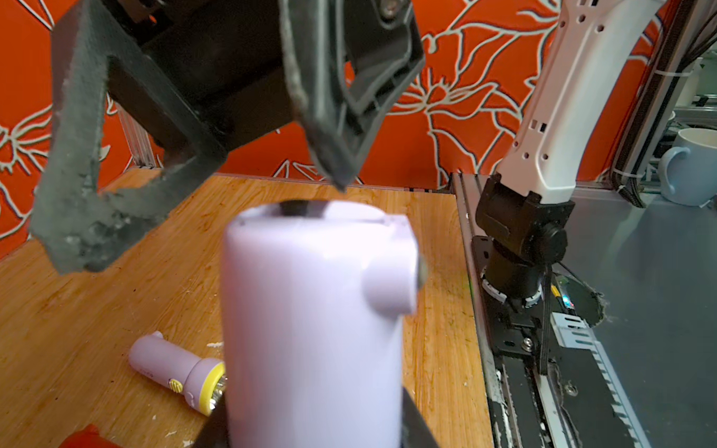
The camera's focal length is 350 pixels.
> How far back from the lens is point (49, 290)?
I'd say 0.461 m.
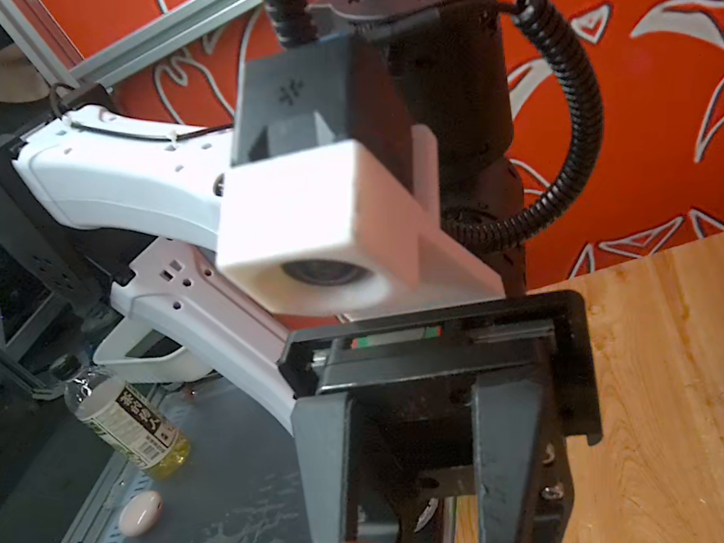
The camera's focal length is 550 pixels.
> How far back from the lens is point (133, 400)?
I'd say 0.782 m.
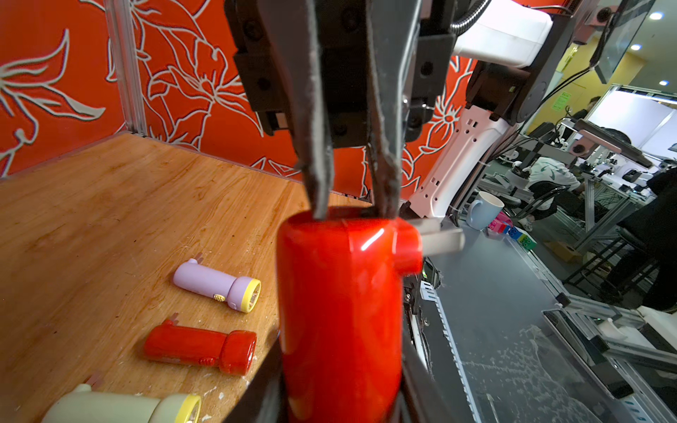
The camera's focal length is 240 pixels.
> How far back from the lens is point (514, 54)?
I'd say 0.298 m.
